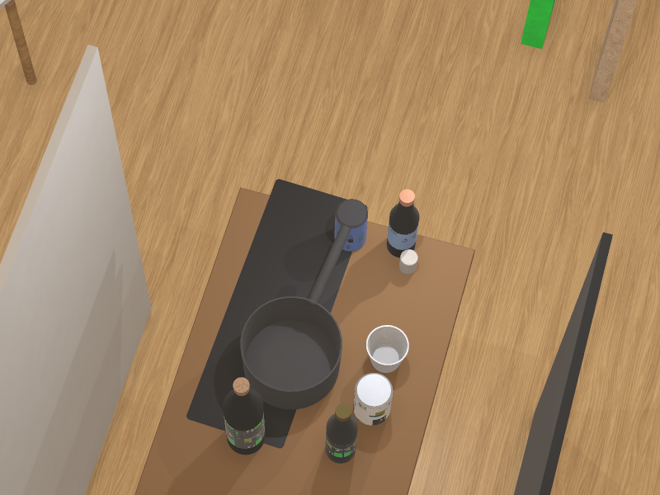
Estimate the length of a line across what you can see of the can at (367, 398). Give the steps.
Real span ~ 7.2 cm
Opposite edges: (354, 397), (391, 401)
Span in pixels = sqrt((391 - 354)**2 + (401 - 397)**2) = 37 px
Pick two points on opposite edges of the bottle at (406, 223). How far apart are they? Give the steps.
Real span ~ 5.8 cm
Opposite edges: (388, 221), (417, 225)
Span in pixels = sqrt((417 - 388)**2 + (225 - 221)**2) = 29 px
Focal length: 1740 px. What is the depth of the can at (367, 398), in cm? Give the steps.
Distance = focal length * real span / span in pixels = 1740 * 7.2 / 37 = 338.6 cm
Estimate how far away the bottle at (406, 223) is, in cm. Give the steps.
Distance = focal length * real span / span in pixels = 1740 * 5.8 / 29 = 348.0 cm
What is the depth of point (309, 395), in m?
3.404
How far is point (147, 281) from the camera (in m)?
4.535
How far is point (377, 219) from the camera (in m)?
4.620
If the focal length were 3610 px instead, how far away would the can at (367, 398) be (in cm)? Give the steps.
Distance = focal length * real span / span in pixels = 3610 * 7.2 / 37 = 702.5 cm
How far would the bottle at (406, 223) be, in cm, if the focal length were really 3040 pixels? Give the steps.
Distance = focal length * real span / span in pixels = 3040 * 5.8 / 29 = 608.0 cm
